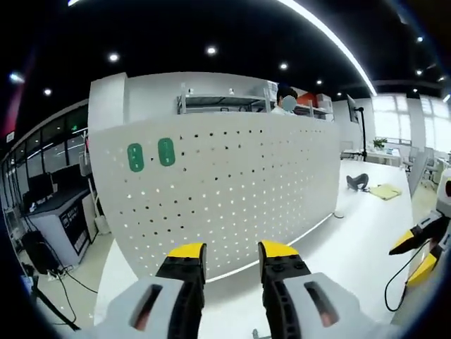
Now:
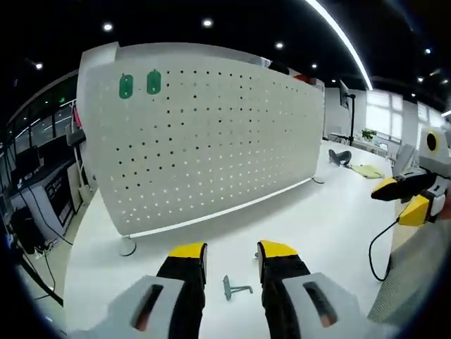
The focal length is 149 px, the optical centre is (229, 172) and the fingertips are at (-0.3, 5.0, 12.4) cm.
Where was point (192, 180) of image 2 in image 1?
[212, 237]
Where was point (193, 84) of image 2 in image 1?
[210, 149]
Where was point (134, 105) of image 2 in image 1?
[147, 178]
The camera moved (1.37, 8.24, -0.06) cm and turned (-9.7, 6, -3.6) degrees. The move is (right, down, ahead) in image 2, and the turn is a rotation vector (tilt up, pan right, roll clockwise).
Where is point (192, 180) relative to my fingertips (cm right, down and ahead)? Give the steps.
Same point in image 1: (212, 237)
Lens distortion: too large to triangulate
Depth by eye ≈ 30.8 cm
Right of the camera = (x - centre x) · depth / focal length = (192 - 229) · 30.8 / 149 = -7.6 cm
Down from the camera = (y - centre y) · depth / focal length = (180 - 172) · 30.8 / 149 = 1.7 cm
From the fingertips = (right, down, depth) - fingertips = (-7.6, 1.7, 30.8) - (-0.3, 5.0, 12.4) = (-7.3, -3.3, 18.4) cm
Would closing now pinch that exact spot? no
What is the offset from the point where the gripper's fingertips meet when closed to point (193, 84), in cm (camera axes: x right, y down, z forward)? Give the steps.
Same point in image 1: (210, 149)
Lens distortion: too large to triangulate
Depth by eye ≈ 24.0 cm
Right of the camera ≈ -6.8 cm
Down from the camera ≈ -16.7 cm
From the fingertips = (right, down, depth) - fingertips = (-6.8, -16.7, 24.0) - (-0.3, 5.0, 12.4) = (-6.5, -21.7, 11.6) cm
Would closing now pinch that exact spot? no
